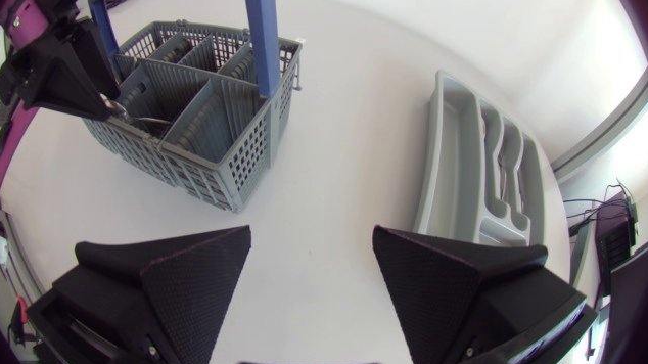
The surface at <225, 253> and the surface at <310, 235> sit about 6.5 inches from each other.
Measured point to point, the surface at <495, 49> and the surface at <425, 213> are 23.4 inches apart.
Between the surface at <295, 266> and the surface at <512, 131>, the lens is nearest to the surface at <295, 266>.
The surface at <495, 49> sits 17.6 inches from the camera.
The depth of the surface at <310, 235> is 9.6 inches.
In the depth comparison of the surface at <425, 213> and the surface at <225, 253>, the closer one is the surface at <225, 253>.
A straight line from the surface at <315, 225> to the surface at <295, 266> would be 1.9 inches long.
